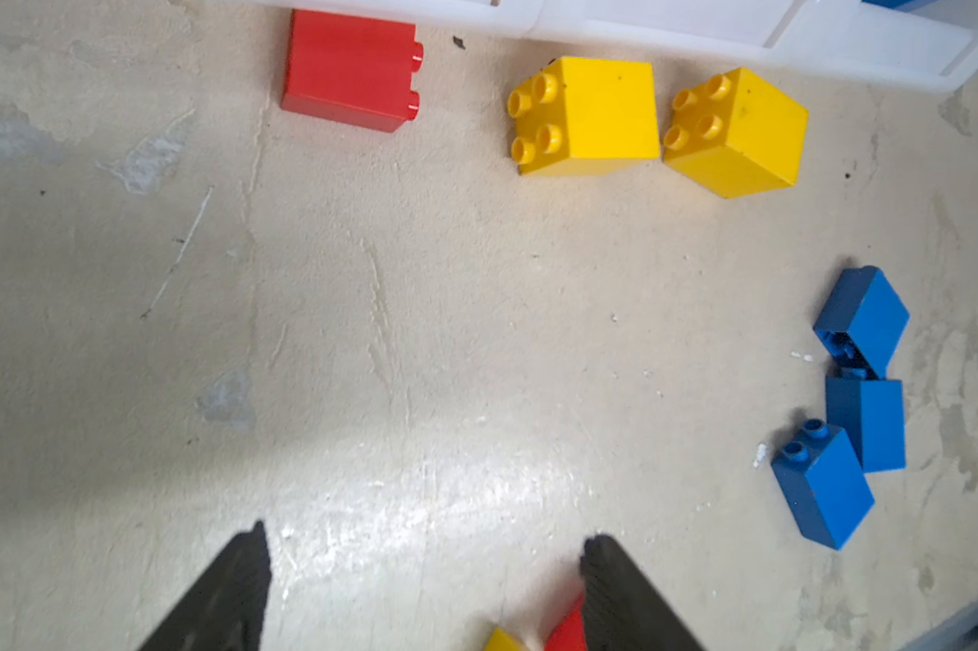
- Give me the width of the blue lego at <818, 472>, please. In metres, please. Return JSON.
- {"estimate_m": 0.035}
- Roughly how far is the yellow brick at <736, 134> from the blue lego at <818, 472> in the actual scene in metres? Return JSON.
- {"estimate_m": 0.139}
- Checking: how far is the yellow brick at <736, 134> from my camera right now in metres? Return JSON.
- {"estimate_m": 0.204}
